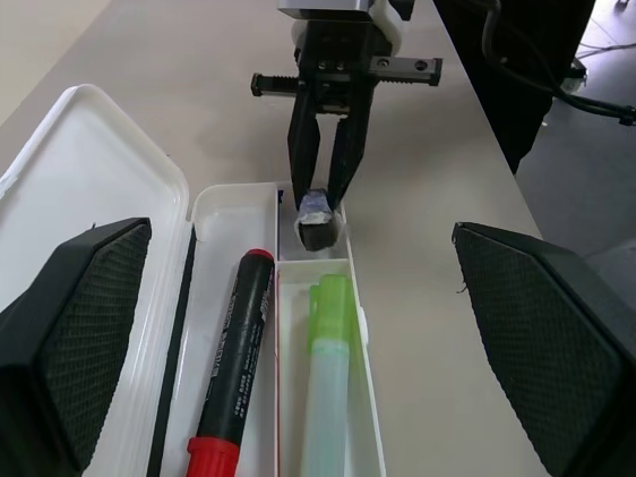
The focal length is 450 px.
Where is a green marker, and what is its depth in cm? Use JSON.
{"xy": [331, 296], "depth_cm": 19.9}
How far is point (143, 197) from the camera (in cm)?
23.7
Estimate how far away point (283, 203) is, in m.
0.275
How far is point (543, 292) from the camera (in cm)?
7.0
